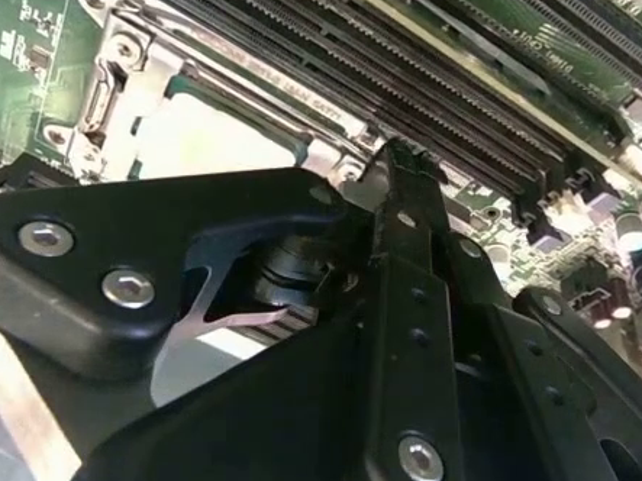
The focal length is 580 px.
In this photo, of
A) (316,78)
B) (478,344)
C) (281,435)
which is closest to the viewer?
(281,435)

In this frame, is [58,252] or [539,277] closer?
[58,252]

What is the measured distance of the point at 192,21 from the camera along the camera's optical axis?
0.14m

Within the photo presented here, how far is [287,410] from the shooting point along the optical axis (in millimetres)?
70

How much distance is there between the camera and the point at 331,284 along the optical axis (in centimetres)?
11.2

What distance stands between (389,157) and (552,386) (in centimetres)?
7.7

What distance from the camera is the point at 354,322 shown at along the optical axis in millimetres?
89

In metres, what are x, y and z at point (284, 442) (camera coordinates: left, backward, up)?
(0.004, -0.066, -0.023)

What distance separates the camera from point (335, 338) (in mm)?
84

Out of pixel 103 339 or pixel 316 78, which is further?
pixel 316 78

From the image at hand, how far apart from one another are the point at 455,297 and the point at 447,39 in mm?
63

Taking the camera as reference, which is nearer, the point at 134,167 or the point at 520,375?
the point at 520,375

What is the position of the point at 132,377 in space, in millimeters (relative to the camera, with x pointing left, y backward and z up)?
(23, -73, -17)

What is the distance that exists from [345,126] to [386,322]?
90 millimetres

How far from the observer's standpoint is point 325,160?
0.16 m

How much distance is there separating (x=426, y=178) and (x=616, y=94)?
52mm

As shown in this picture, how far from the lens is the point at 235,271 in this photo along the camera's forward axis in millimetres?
106

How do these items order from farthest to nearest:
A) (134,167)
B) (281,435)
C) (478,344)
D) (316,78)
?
1. (134,167)
2. (316,78)
3. (478,344)
4. (281,435)

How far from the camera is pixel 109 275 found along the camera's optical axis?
0.241ft

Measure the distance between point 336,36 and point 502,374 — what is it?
9.2 centimetres

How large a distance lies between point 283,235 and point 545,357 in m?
0.05

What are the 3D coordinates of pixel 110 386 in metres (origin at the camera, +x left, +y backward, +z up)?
(0.025, -0.072, -0.017)

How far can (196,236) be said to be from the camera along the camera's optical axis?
8.7 cm
